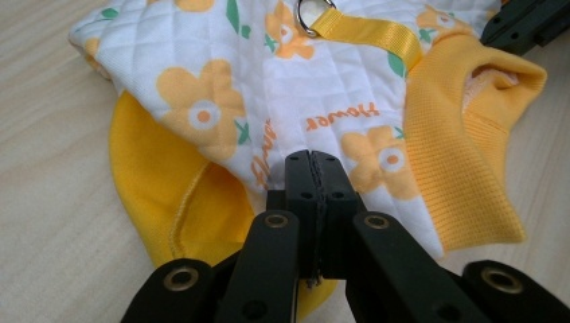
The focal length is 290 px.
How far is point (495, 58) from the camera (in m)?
0.117
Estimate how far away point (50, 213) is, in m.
0.105
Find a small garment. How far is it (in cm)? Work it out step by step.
Pixel: (260, 92)
Edge pixels: (112, 132), (508, 132)
Size in pixels = 508 − 112 = 396 px
Physical size ≈ 15.2 cm
Distance = focal length × physical size / size in pixels = 290 × 15.2 / 396 = 11.1 cm
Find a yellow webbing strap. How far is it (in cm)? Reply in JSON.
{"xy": [385, 34], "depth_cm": 11.2}
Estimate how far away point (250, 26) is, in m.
0.105
